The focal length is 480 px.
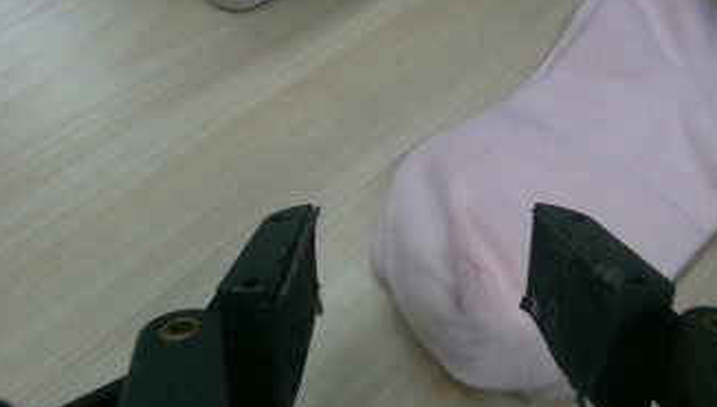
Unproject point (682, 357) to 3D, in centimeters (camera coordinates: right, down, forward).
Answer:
(4.3, 2.1, 6.1)

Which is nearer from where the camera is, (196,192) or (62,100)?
(196,192)

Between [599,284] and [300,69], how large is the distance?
14.9 cm

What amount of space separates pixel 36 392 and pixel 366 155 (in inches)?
4.74

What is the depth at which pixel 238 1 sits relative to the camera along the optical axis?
0.201 m

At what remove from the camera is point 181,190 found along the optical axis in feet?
0.545

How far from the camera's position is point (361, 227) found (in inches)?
6.19

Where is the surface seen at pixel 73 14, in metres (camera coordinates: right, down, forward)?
(-0.120, -0.080, 0.209)

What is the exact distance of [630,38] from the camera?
19.5 cm

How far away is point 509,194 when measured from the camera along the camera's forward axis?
15.6 cm

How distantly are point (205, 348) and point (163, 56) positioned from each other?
6.46 inches

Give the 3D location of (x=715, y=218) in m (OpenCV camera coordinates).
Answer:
(0.120, 0.005, 0.152)

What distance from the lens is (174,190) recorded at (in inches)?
6.54

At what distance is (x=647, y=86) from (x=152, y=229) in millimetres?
191

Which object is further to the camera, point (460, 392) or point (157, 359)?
point (460, 392)

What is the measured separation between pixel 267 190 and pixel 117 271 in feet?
0.172

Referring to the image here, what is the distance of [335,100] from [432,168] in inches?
1.95

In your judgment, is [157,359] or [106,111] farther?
[106,111]

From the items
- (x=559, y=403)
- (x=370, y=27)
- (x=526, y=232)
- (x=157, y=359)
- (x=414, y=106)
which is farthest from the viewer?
(x=370, y=27)

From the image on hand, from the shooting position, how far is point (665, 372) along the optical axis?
0.217 ft

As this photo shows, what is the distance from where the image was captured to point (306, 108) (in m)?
0.181

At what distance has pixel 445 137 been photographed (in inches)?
6.58

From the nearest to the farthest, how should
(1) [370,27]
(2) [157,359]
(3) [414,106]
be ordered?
(2) [157,359], (3) [414,106], (1) [370,27]
